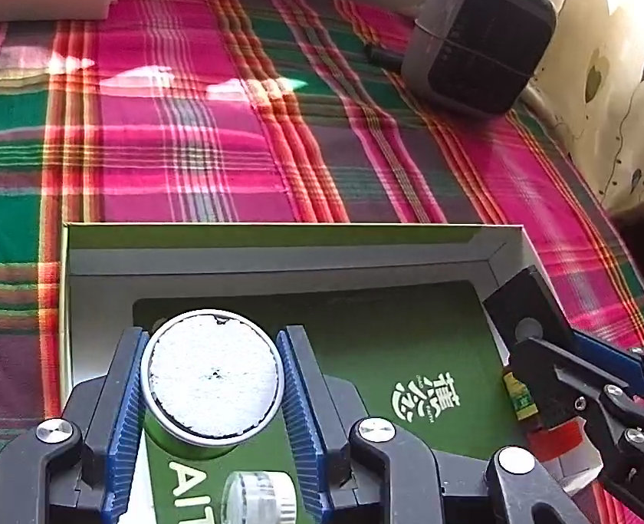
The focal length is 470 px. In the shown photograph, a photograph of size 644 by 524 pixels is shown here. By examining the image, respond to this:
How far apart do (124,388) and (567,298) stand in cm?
31.9

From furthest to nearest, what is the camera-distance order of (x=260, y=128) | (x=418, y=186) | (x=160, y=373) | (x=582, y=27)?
(x=582, y=27) > (x=418, y=186) > (x=260, y=128) > (x=160, y=373)

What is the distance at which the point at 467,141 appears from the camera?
0.376 meters

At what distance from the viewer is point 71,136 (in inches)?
8.29

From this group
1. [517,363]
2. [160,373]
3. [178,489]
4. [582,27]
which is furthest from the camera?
[582,27]

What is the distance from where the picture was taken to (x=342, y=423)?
0.283 ft

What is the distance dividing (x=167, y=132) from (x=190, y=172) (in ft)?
0.088

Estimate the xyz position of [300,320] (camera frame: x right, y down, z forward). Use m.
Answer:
(-0.009, 0.026, 0.211)

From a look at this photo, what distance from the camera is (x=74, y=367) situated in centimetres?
15.5

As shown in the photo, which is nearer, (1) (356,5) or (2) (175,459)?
(2) (175,459)

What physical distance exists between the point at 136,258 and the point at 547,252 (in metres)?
0.294

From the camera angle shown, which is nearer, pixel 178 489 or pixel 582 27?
pixel 178 489

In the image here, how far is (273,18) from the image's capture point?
375 mm

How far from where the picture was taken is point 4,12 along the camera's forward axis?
0.782 ft

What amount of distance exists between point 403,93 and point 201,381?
34.1 centimetres

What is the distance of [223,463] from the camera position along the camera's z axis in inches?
6.38

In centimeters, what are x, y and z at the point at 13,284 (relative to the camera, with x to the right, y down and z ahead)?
(-12.2, 1.1, 16.1)

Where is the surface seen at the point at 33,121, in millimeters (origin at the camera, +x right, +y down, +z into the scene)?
(-149, -73, 206)

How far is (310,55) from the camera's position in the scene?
35.6 centimetres

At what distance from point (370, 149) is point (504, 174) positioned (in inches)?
5.46

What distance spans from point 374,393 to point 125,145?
0.565 ft

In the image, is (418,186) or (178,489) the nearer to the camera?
(178,489)

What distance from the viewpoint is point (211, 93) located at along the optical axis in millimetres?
279
